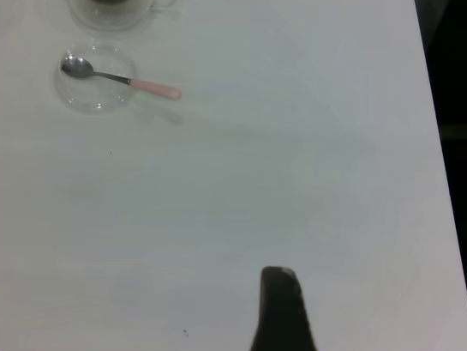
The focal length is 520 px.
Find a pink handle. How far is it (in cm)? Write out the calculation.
Position in the image: (158, 89)
Edges: (130, 82), (181, 95)
Size in pixels = sqrt((181 - 130)**2 + (95 - 82)**2) = 53 px
Physical size ~ 5.6 cm
Distance = focal length * physical size / size in pixels = 520 * 5.6 / 53 = 54.9 cm
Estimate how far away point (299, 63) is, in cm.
58.3
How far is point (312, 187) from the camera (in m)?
0.51
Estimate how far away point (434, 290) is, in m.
0.47
